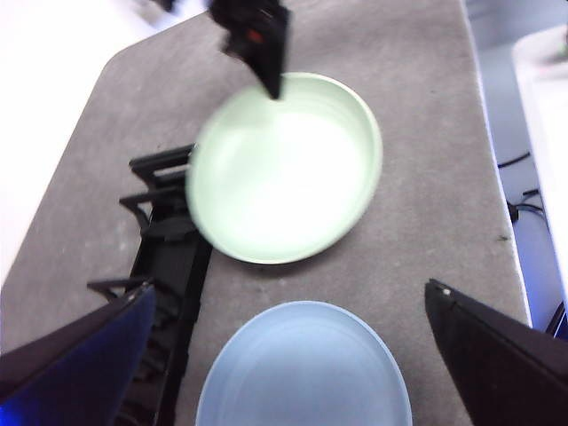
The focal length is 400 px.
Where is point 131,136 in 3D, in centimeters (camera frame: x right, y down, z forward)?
(-29.3, -14.2, 74.3)

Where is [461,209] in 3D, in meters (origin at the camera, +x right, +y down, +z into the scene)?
(0.162, -0.004, 0.383)

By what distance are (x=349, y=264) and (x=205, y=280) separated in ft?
0.60

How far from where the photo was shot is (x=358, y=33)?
0.59 meters

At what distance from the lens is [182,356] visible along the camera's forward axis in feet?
1.45

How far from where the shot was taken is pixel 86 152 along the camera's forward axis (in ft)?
2.60

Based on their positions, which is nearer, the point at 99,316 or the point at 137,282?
the point at 99,316

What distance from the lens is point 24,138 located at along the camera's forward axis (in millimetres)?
769

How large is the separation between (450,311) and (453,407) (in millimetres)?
246

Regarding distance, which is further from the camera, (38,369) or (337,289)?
(337,289)

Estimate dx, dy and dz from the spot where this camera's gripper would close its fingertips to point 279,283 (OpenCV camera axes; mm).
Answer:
(-13, 49, 304)

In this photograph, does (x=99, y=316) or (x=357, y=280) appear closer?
(x=99, y=316)

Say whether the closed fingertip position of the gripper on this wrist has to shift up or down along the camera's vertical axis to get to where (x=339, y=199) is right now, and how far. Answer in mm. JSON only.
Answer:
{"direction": "up", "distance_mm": 42}

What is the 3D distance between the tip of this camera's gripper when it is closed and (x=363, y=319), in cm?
26.2

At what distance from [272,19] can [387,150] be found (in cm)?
18.4

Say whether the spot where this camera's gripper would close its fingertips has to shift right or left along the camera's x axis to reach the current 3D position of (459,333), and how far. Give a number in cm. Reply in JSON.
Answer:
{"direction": "right", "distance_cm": 4.5}

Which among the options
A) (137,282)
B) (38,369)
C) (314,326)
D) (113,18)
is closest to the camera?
(38,369)

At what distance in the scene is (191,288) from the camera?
47.1cm

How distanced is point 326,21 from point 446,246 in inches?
17.13

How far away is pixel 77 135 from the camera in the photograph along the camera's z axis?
846 millimetres

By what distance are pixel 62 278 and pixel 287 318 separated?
419 mm

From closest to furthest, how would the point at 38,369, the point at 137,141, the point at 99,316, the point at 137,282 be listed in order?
1. the point at 38,369
2. the point at 99,316
3. the point at 137,282
4. the point at 137,141

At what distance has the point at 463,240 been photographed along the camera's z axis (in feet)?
1.21

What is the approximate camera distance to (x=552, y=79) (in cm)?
40.4

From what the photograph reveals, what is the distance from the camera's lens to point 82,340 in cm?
9.2

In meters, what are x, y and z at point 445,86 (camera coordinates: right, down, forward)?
(0.176, -0.146, 0.463)

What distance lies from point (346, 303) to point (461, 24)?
373mm
